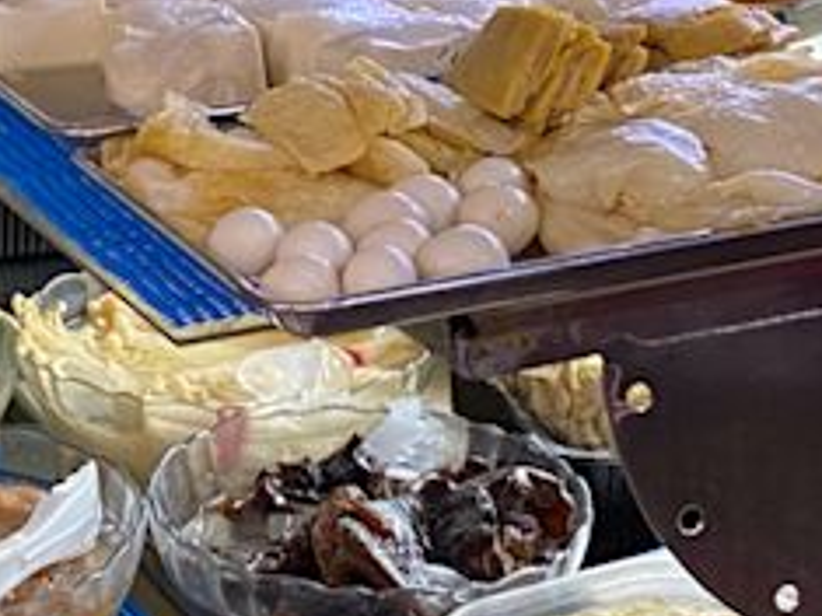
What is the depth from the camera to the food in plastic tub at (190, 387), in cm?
231.8
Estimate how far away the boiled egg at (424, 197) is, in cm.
163.8
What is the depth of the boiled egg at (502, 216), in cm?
160.4
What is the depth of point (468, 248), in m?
1.551
